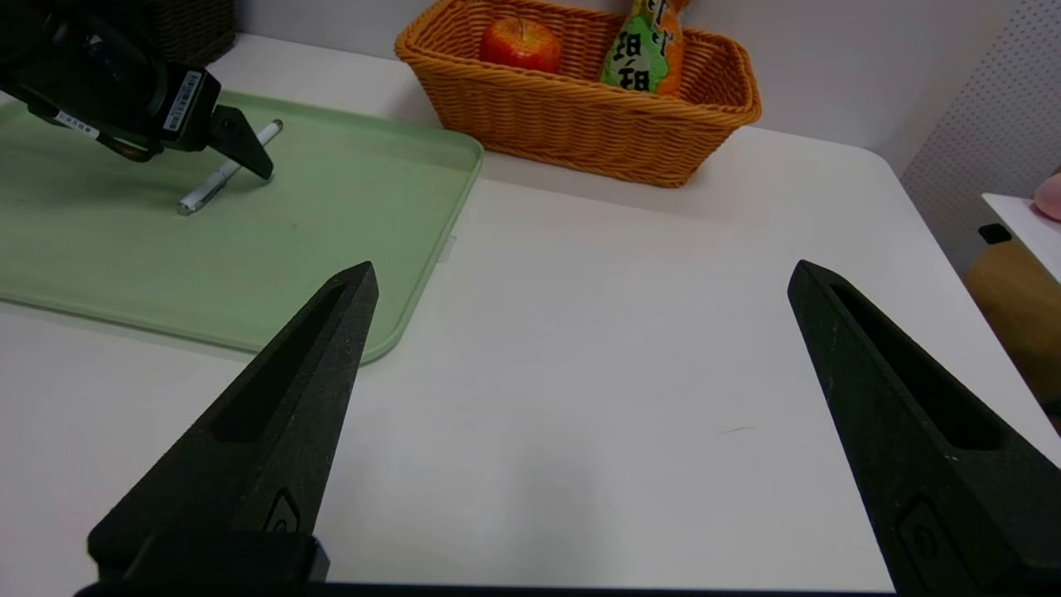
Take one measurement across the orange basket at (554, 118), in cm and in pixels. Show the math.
Actual size ≈ 27.2 cm
Edge pixels: (395, 50), (750, 123)
Size in the image = √((750 − 395)² + (123 − 50)²) = 362 px
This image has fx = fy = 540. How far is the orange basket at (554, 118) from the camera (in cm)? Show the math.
Depth = focal length × actual size ÷ size in the image = 540 × 27.2 ÷ 362 = 40.6 cm
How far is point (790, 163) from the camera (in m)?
0.543
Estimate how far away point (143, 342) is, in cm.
29.1
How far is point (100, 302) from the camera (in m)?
0.303
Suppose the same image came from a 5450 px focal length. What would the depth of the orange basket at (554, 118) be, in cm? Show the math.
Depth = focal length × actual size ÷ size in the image = 5450 × 27.2 ÷ 362 = 409.5 cm
